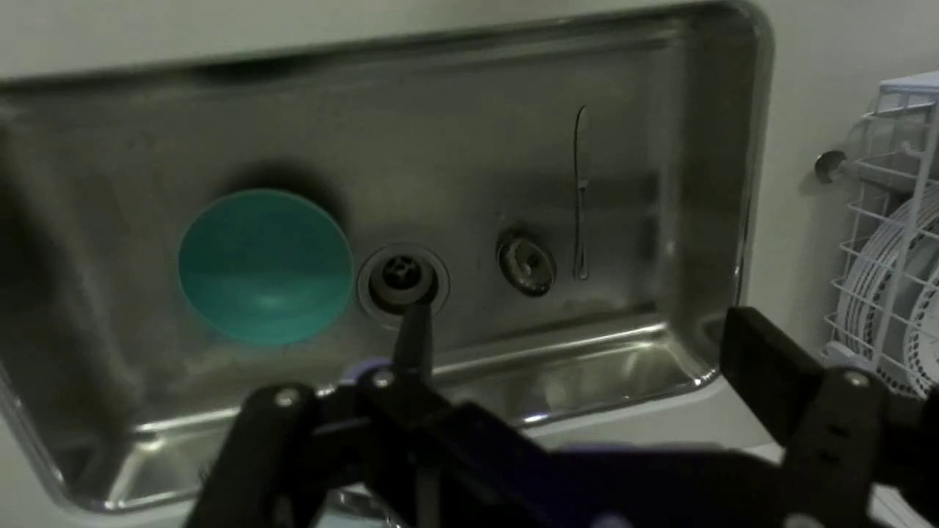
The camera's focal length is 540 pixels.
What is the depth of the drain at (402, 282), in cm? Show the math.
Physical span ≈ 11.2 cm
Edge pixels: (359, 298), (444, 267)
Span in pixels = sqrt((444 - 359)^2 + (298 - 267)^2) = 90 px
Distance from the camera = focal length * physical span / span in pixels = 540 * 11.2 / 90 = 67.2 cm
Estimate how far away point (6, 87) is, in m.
0.420
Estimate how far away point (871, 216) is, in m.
0.574
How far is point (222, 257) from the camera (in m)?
0.581
